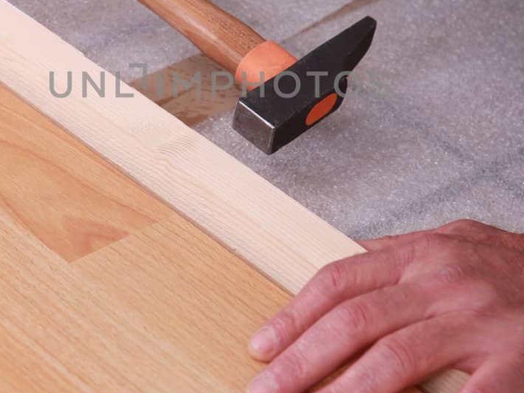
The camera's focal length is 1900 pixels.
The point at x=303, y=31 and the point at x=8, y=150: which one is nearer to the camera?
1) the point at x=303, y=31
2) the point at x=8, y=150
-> 2
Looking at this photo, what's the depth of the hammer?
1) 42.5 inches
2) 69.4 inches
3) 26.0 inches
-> 1
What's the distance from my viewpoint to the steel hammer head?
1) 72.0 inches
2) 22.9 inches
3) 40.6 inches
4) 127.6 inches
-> 3
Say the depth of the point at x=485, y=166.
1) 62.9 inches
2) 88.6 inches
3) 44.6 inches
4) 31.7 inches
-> 3
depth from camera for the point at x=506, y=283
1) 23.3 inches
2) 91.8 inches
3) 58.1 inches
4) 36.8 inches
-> 4
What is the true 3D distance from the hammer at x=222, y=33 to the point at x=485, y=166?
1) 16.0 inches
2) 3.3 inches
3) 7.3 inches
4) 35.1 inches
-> 3
